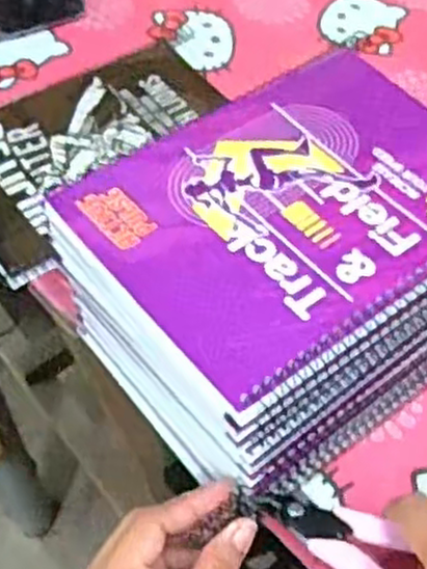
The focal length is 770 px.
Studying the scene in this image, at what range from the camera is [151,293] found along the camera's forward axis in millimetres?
340

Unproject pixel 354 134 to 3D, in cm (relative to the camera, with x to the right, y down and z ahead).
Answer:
(7.4, -7.8, 40.1)

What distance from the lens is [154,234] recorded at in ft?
1.194

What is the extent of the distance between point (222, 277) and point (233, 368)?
4.9 centimetres

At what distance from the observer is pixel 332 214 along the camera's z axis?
0.369 meters

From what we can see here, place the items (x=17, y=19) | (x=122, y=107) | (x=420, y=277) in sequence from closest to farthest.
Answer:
(x=420, y=277), (x=122, y=107), (x=17, y=19)

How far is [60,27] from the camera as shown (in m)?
0.659

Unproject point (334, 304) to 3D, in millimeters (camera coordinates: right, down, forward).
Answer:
(53, 9, 333)

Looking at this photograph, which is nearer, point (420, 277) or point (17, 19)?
point (420, 277)

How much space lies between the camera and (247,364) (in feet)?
1.039

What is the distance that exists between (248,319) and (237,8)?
428 mm

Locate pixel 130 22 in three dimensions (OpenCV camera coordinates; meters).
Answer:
(-0.069, -0.221, 0.667)

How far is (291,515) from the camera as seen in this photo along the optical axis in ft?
1.145

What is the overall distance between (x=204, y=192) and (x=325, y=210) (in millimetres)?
60

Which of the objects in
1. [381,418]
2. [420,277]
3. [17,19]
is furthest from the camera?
[17,19]

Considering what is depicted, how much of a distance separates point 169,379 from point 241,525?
76mm

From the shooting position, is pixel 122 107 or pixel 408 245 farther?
pixel 122 107

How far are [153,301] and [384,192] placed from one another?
0.128 metres

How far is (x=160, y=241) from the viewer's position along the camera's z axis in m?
0.361

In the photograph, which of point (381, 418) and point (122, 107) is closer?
point (381, 418)

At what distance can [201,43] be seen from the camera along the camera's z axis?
0.643 m

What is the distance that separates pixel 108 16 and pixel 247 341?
0.442 meters

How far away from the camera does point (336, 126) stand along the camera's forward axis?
1.331 ft
